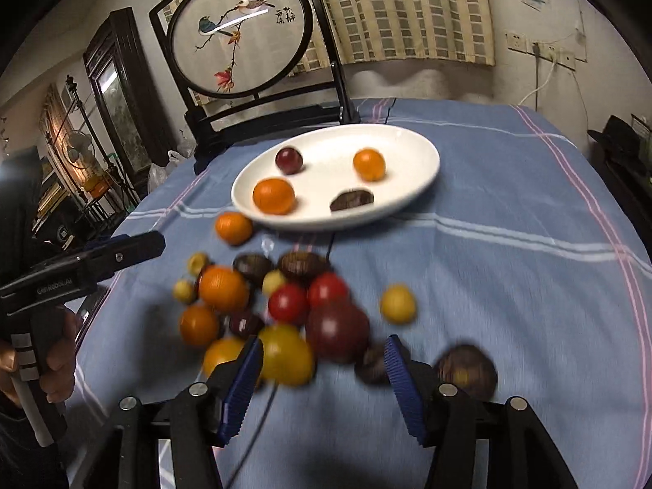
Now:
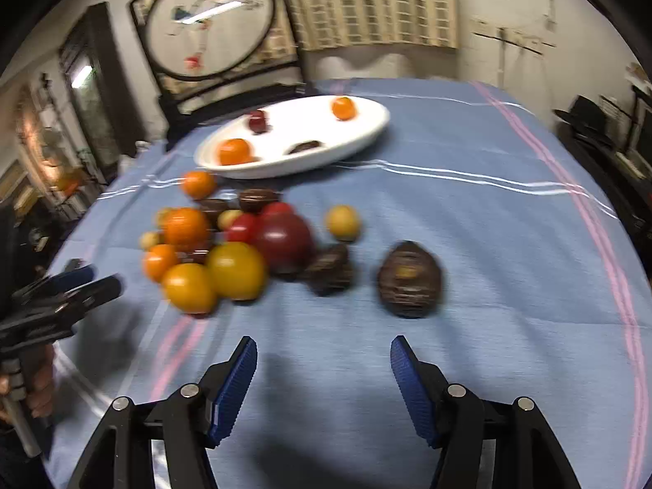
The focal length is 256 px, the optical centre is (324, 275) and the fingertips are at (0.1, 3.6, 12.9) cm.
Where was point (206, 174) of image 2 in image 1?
[241, 217]
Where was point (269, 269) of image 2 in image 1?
[318, 357]
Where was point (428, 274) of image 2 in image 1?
[484, 382]
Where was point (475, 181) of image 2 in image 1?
[527, 244]
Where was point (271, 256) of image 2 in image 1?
[322, 348]
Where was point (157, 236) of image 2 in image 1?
[191, 288]
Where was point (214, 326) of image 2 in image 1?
[257, 410]
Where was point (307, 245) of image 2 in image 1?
[361, 339]
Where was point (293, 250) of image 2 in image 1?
[346, 345]
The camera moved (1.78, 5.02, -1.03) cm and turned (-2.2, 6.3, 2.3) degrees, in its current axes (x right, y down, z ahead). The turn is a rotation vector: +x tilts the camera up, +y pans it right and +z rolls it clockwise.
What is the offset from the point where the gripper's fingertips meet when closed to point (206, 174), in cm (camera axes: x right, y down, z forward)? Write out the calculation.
Same point in image 1: (241, 217)
Lens distortion: too large to triangulate
Estimated depth ≈ 25.5 cm
Right of the camera ≈ -13.6 cm
Down from the camera ≈ -11.7 cm
Offset = (right, down, depth) − fingertips = (-13.6, -11.7, 25.5) − (0.1, 3.6, 12.9) = (-13.7, -15.3, 12.6) cm
Would closing now pinch that exact spot? no
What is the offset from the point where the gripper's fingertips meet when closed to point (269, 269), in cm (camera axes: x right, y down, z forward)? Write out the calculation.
Same point in image 1: (318, 357)
Lens distortion: small
Without the rotation = (318, 357) rotated by (2.2, -6.3, -2.3) degrees = (293, 348)
Shift in y = 348 − 269 = 79 px
Pixels from centre = 348 − 275 = 73 px
Depth = (focal length × move down − pixels from centre × move ahead) / shift = (256 × 5.02 − 73 × (-1.03)) / 79 = (1285.12 − (-75.19)) / 79 = 1360.31 / 79 = 17.2 cm
Right of the camera = (x − centre x) × depth / focal length = (269 − 324) × 17.2 / 256 = -3.7 cm
Down from the camera = (y − centre y) × depth / focal length = (269 − 275) × 17.2 / 256 = -0.4 cm
Offset = (right, down, depth) − fingertips = (-3.7, -0.4, 17.2) − (0.1, 3.6, 12.9) = (-3.8, -4.0, 4.3) cm
Would closing now pinch that exact spot? no
